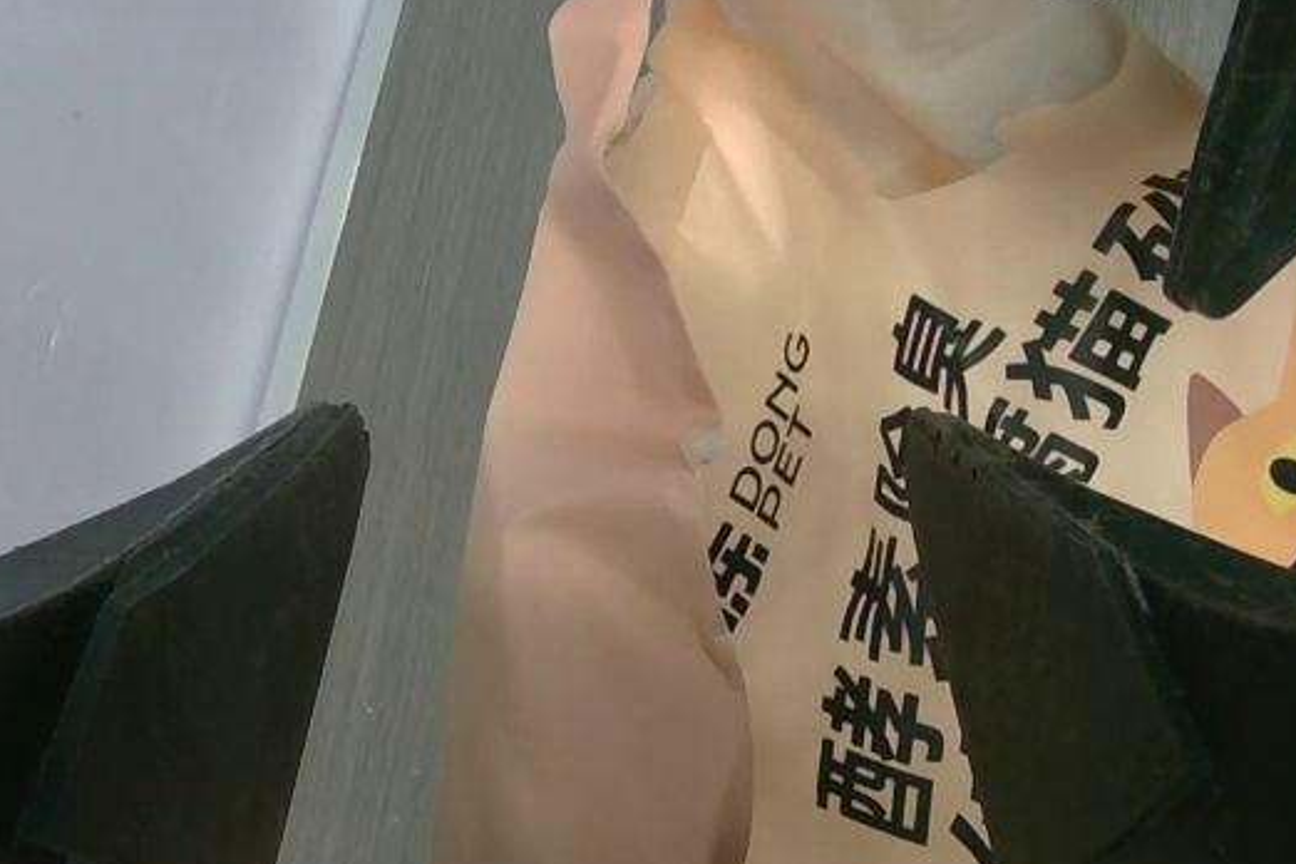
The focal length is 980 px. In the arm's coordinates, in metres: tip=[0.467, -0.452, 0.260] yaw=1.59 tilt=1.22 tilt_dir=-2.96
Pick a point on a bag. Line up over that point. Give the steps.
Bag: pixel (882, 192)
Going straight down, the gripper lands at: (896, 538)
Error right in the image ≈ 0.034 m
Error up in the image ≈ 0.049 m
Image right, in the arm's axes = (cos(yaw), sin(yaw)) = (cos(1.59), sin(1.59)) = (-0.019, 1.000)
Image up, in the arm's axes = (-sin(yaw), cos(yaw)) = (-1.000, -0.019)
Move = error right · image right + error up · image up = 0.034 · (-0.019, 1.000) + 0.049 · (-1.000, -0.019) = (-0.050, 0.033) m
Target = tip + move = (0.467, -0.452) + (-0.050, 0.033) = (0.417, -0.419) m
Distance to move = √((-0.050)² + 0.033²) = 0.060 m
Already lined up (within 0.02 m)? 0.060 ≥ 0.02, so no
